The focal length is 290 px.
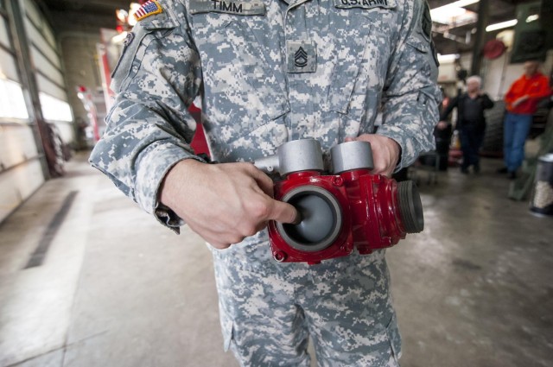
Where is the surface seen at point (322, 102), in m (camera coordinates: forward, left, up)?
(0.65, -0.10, 0.18)

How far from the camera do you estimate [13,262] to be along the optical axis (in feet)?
7.18

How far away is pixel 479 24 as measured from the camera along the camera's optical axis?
16.7ft

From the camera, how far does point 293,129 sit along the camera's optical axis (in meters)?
0.65

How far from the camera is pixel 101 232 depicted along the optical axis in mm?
2701

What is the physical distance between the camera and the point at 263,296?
2.31 feet

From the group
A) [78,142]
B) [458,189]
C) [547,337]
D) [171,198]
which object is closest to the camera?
[171,198]

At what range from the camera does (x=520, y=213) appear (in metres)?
2.73

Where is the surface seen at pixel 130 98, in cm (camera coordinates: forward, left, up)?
(51, 26, 15)

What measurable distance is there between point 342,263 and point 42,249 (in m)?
2.74

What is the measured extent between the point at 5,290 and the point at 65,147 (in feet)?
19.7

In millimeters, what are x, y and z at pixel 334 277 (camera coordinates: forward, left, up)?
(697, -141, -227)

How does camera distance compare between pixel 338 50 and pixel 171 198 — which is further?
pixel 338 50

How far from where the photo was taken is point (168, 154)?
43 centimetres

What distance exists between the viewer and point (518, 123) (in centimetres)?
367

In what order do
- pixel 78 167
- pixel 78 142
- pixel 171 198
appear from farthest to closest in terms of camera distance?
1. pixel 78 142
2. pixel 78 167
3. pixel 171 198

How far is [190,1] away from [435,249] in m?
2.23

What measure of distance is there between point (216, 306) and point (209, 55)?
4.72ft

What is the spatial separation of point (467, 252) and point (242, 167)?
224 centimetres

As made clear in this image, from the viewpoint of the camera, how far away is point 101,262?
2174mm

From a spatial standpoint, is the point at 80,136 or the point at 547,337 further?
the point at 80,136

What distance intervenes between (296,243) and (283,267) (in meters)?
0.23

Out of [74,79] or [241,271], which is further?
[74,79]
